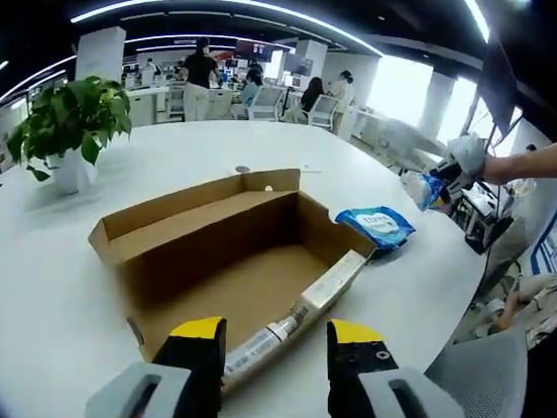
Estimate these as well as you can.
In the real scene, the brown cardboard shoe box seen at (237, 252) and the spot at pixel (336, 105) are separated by 314.9 centimetres, point to point.
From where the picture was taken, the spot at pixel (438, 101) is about 295.1 centimetres away.
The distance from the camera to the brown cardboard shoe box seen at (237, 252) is 30.4 centimetres.
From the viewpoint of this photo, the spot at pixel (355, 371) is 5.7 centimetres away.
